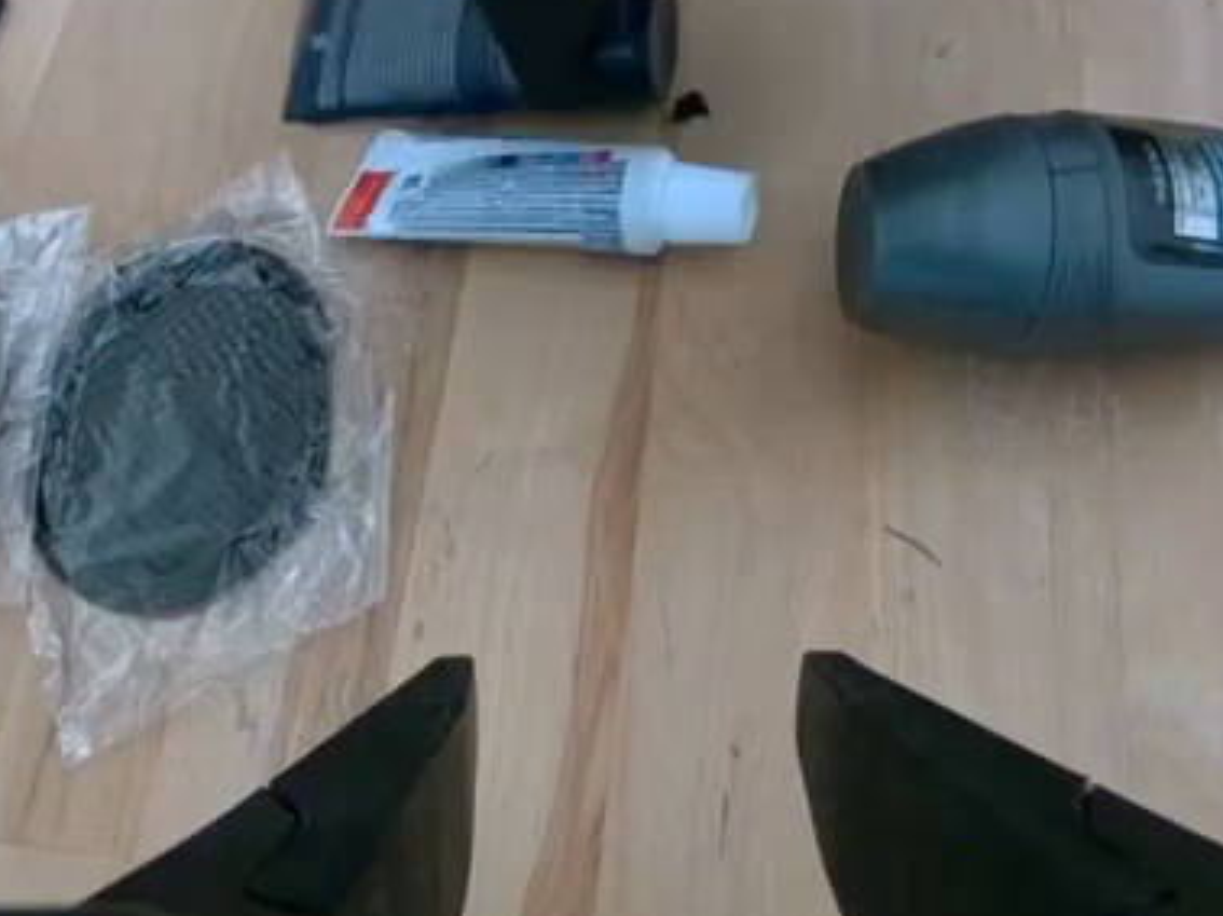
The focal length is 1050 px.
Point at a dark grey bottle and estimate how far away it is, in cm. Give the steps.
Location: (1127, 228)
Opposite edges: (1127, 117), (1140, 346)
Size in the image = √((1140 − 1127)² + (346 − 117)²) = 229 px
Actual size ≈ 4.3 cm
Distance from the camera = focal length × actual size / size in the image = 1050 × 4.3 / 229 = 19.7 cm
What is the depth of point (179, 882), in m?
0.061
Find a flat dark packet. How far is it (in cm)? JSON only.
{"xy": [409, 46], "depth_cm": 26.8}
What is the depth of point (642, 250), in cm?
23.7
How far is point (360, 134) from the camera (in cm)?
27.5
